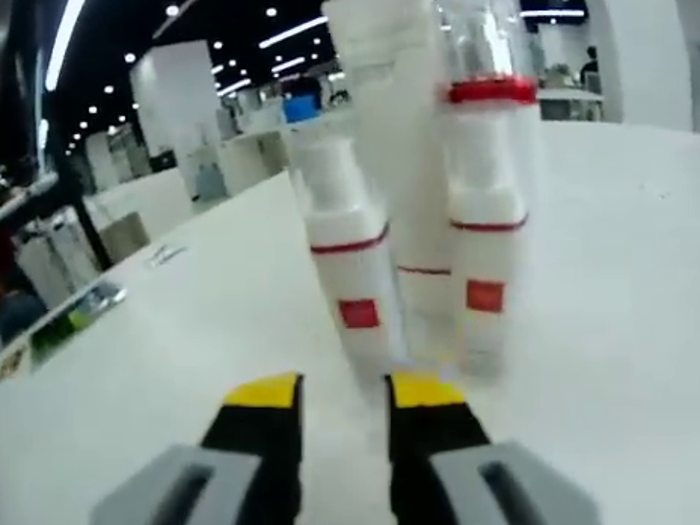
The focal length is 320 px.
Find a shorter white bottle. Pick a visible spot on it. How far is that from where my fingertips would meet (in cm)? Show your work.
Where the fingertips would meet: at (370, 362), depth ~ 12.8 cm
Shorter white bottle: at (347, 227), depth ~ 10.6 cm
Forward = object depth - fingertip depth = 10.6 - 12.8 = -2.2 cm
Right of the fingertips ~ -1.0 cm
Down from the fingertips ~ -5.8 cm
Straight-line distance = sqrt(forward**2 + right**2 + down**2) = sqrt((-2.2)**2 + (-1.0)**2 + (-5.8)**2) = 6.3 cm
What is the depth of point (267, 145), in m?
3.630
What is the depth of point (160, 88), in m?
3.458
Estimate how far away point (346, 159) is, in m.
0.102
